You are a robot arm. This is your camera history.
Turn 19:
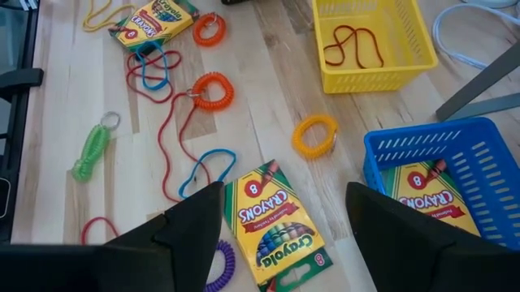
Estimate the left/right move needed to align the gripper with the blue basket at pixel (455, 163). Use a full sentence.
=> I need to move sideways to line up with the blue basket at pixel (455, 163), and the move is 0.181 meters to the right.
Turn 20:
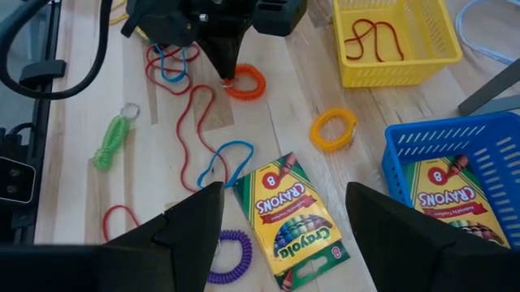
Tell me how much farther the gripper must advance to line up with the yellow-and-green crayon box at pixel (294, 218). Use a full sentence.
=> The remaining forward travel before the fingers are even with the yellow-and-green crayon box at pixel (294, 218) is 0.115 meters.
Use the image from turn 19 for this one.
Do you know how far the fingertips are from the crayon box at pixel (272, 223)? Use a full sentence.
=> The gap between the jaw tips and the crayon box at pixel (272, 223) is about 0.152 meters.
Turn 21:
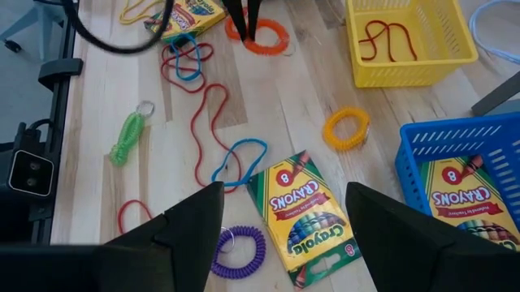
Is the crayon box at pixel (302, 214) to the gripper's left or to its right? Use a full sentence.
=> Relative to my fingers, the crayon box at pixel (302, 214) is on my right.
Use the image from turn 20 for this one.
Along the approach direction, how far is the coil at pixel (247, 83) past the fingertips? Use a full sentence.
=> For the fingertips to be even with the coil at pixel (247, 83), the arm must advance 0.242 meters.
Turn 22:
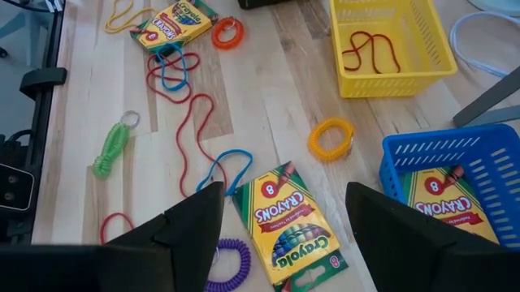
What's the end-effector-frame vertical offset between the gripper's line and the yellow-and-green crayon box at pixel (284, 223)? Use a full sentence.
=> In the gripper frame, the vertical correction needed to align with the yellow-and-green crayon box at pixel (284, 223) is 0.102 meters down.
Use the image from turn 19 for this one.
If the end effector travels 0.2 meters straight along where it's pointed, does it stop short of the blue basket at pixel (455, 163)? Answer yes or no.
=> no
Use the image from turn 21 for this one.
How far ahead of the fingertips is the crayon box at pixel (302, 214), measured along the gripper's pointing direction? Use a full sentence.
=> In the gripper's forward direction, the gap from the tips to the crayon box at pixel (302, 214) measures 0.119 meters.
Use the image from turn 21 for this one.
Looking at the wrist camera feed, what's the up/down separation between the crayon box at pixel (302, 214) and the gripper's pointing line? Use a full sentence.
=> Looking through the wrist camera, the vertical separation between the gripper's forward line and the crayon box at pixel (302, 214) is 0.094 meters down.
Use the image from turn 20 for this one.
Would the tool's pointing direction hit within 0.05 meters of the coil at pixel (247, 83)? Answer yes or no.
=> yes
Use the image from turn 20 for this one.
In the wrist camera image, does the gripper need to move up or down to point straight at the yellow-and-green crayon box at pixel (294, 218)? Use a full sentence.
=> The gripper, to aim squarely at the yellow-and-green crayon box at pixel (294, 218), must move in the image down.
